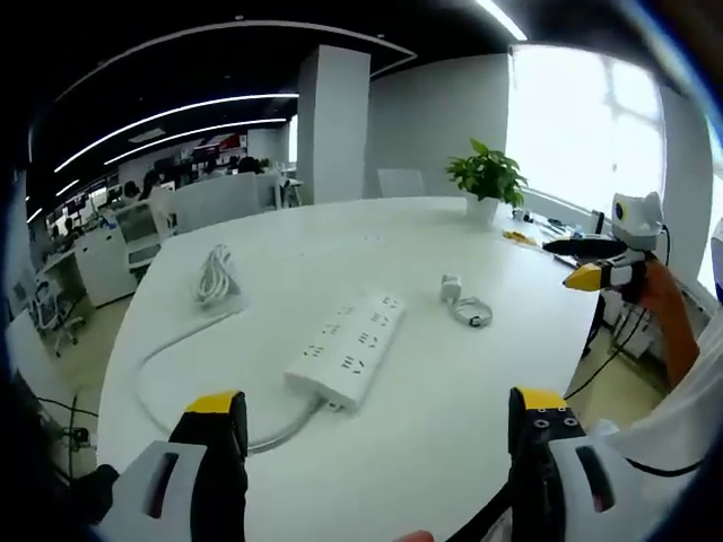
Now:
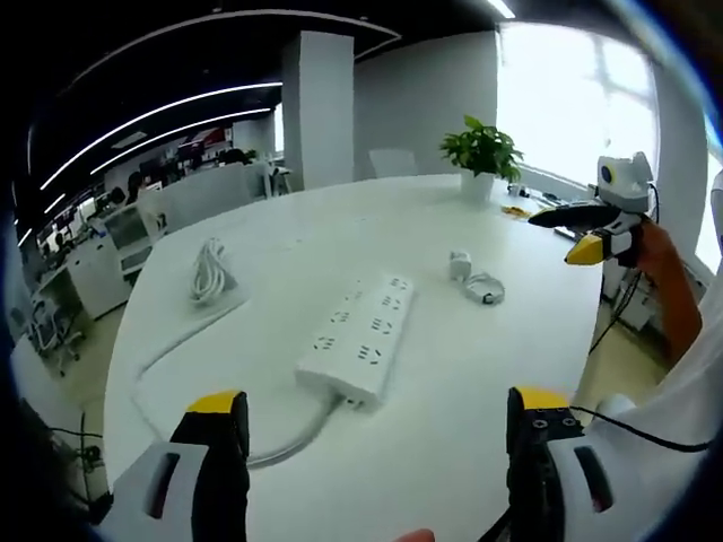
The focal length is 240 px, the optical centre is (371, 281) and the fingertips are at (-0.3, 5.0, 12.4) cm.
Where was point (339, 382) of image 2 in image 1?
[323, 387]
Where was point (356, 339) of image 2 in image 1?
[343, 349]
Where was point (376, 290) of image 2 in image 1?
[367, 307]
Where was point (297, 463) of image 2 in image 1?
[279, 455]
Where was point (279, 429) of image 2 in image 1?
[267, 422]
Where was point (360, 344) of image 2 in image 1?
[346, 355]
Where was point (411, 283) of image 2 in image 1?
[402, 303]
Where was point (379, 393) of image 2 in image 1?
[359, 400]
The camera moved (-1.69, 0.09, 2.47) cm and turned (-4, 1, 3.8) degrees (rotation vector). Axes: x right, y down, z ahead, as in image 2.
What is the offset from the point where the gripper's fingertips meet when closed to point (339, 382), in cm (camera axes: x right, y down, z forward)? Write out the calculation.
Match in image 1: (323, 387)
Lens distortion: too large to triangulate
Depth by eye ≈ 20.8 cm
Right of the camera ≈ -3.0 cm
Down from the camera ≈ 9.4 cm
From the fingertips = (right, down, depth) - fingertips = (-3.0, 9.4, 20.8) - (-0.3, 5.0, 12.4) = (-2.7, 4.4, 8.4) cm
Is that point where the fingertips would close? no
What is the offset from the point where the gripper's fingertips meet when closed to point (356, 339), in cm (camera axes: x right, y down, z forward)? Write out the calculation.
Match in image 1: (343, 349)
Lens distortion: small
With the camera's turn undone = (343, 349) rotated by (4, -1, -3.8) degrees = (343, 333)
Parallax in x = 343 - 356 = -13 px
Pixels from centre = 343 - 371 = -28 px
Depth = (focal length * move right - pixels from centre * move ahead) / parallax = (240 * (-1.69) - (-28) * 2.47) / (-13) = (-405.6 - (-69.16)) / (-13) = -336.44 / (-13) = 25.9 cm
Right of the camera ≈ -1.7 cm
Down from the camera ≈ 6.4 cm
From the fingertips = (right, down, depth) - fingertips = (-1.7, 6.4, 25.9) - (-0.3, 5.0, 12.4) = (-1.4, 1.4, 13.5) cm
Is that point where the fingertips would close? no
